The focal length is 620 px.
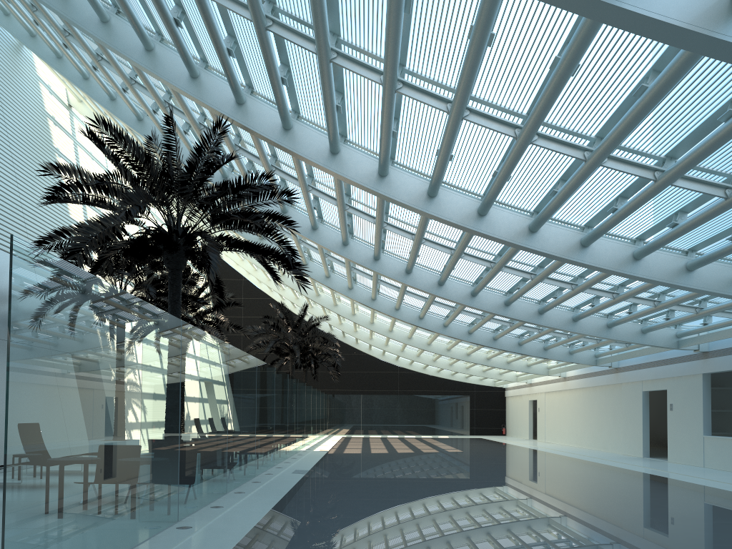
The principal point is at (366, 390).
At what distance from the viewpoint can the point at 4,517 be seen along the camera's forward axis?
13.8ft

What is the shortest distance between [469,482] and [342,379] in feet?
94.4

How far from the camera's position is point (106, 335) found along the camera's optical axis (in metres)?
5.84

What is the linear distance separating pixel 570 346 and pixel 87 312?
20.6m

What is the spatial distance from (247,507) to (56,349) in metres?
5.23

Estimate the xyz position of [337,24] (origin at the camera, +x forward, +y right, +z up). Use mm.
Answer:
(7991, -371, 4690)

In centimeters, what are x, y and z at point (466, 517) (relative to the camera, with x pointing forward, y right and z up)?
(890, 143, -182)

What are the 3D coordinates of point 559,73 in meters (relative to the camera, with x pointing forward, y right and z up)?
(6.52, 2.02, 3.32)

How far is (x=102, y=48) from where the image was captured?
42.5 feet

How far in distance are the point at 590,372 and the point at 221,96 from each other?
19659 millimetres

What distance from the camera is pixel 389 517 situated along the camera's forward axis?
8.91m

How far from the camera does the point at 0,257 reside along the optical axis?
1633cm

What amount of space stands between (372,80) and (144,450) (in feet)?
18.3

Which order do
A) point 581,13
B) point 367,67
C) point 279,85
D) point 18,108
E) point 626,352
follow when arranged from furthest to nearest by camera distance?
1. point 626,352
2. point 18,108
3. point 279,85
4. point 367,67
5. point 581,13

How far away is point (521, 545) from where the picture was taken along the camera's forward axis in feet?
23.1

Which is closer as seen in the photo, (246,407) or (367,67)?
(367,67)

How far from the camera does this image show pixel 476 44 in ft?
21.5

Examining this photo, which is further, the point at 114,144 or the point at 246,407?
the point at 246,407

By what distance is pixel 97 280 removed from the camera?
5631mm

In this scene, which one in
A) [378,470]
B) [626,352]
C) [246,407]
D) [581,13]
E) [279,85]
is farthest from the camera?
[626,352]

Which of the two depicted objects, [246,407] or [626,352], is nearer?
[246,407]

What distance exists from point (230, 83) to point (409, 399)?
31072mm

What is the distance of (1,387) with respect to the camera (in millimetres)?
15088
